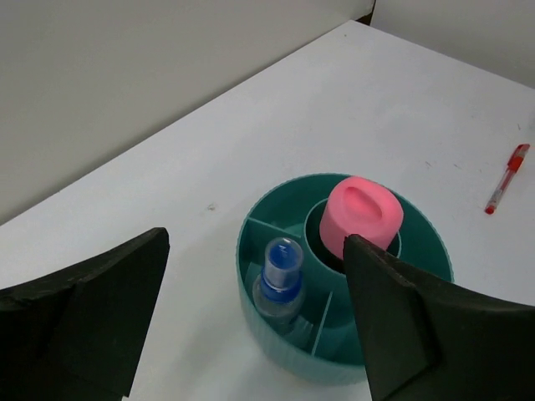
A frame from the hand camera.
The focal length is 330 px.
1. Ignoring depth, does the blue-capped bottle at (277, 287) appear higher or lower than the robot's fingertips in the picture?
lower
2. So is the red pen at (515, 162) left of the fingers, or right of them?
right
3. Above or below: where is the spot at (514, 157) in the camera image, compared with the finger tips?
above
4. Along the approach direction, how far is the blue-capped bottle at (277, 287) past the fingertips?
0.007 m
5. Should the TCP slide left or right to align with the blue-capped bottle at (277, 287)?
right
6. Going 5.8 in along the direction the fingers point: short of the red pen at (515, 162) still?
yes
